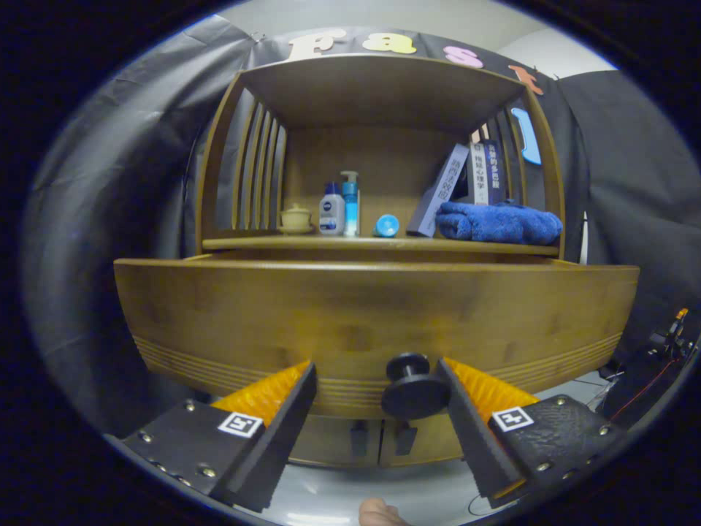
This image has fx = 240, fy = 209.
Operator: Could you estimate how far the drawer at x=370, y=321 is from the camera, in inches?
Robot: I'd say 5.2 inches.
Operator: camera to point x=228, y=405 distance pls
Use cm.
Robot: Point x=228, y=405 sits about 8.1 centimeters away.
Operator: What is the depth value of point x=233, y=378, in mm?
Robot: 145 millimeters or so.
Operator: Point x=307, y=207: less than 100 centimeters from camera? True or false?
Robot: True.
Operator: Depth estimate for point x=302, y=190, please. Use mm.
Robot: Depth: 623 millimeters.
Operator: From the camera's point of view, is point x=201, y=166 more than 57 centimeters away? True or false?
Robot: False.
